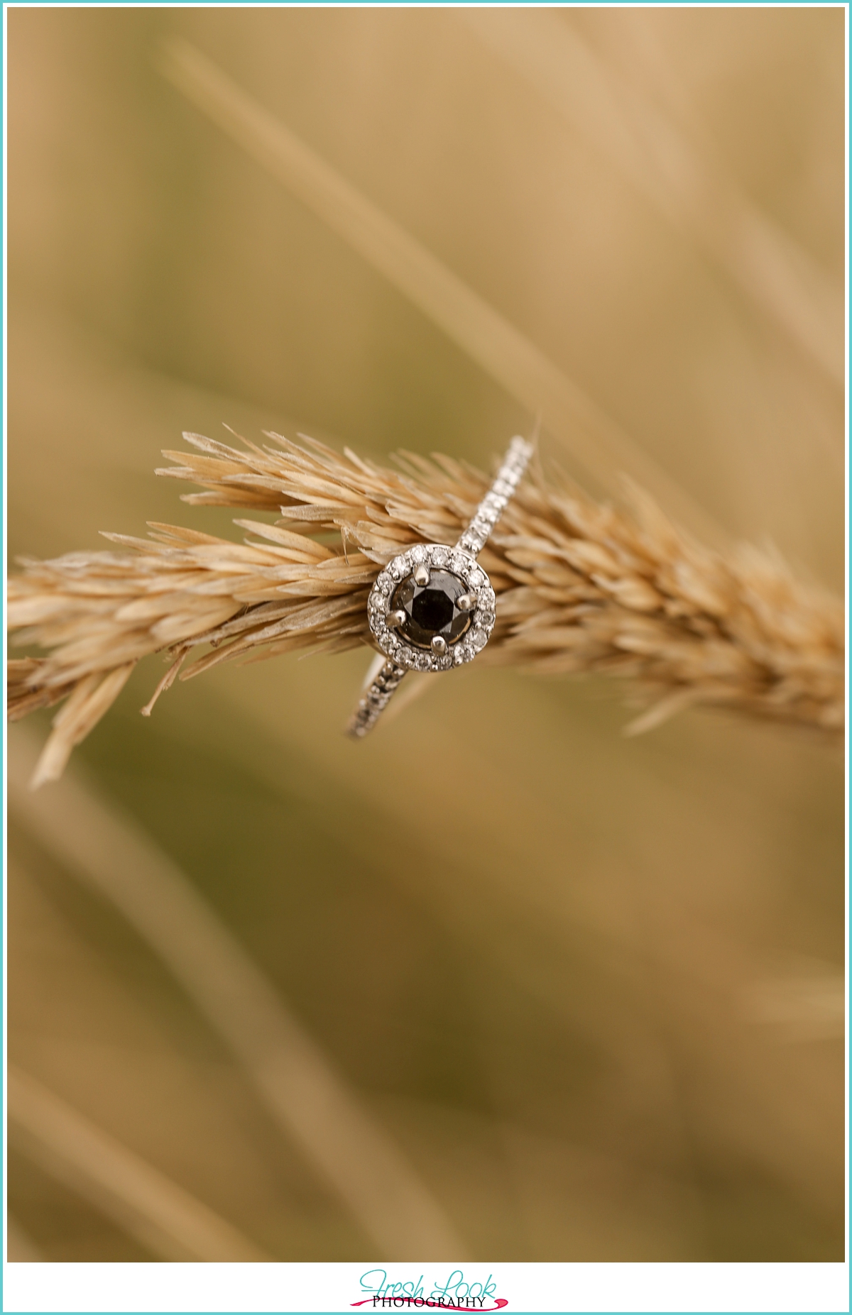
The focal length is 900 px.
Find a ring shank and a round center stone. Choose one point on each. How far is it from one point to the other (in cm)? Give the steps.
Ring shank: pixel (467, 545), depth ≈ 5.2 cm
Round center stone: pixel (432, 608), depth ≈ 5.1 cm
Difference across the image ≈ 0.4 cm
Depth difference = 5.2 − 5.1 = 0.1 cm
Total distance = √(difference across the image² + depth difference²) = √(0.4² + 0.1²) = 0.4 cm
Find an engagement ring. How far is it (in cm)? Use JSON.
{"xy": [434, 601], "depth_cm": 5.1}
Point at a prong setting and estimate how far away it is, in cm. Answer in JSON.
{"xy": [396, 617], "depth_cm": 5.1}
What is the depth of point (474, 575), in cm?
5.2
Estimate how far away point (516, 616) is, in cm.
5.6
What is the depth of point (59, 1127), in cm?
7.1
